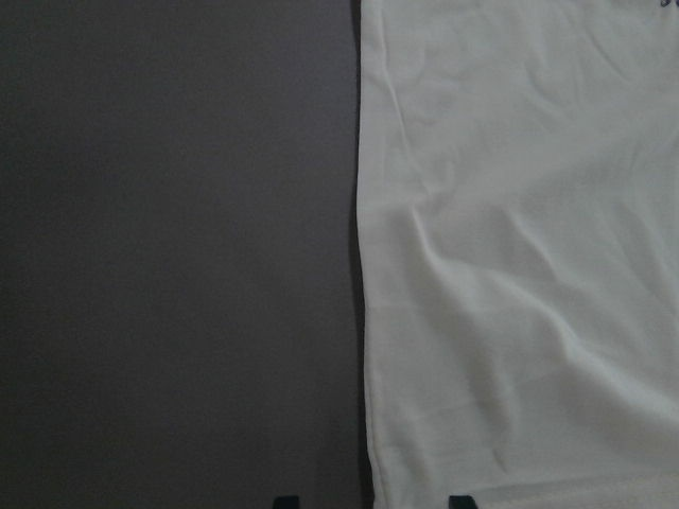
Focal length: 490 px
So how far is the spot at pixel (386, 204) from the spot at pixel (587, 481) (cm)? roughly 13.0 cm
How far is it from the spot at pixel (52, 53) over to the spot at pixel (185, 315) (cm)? roughly 10.9 cm
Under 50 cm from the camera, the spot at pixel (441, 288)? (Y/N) Y
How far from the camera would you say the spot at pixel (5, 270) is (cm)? roughly 16.5 cm
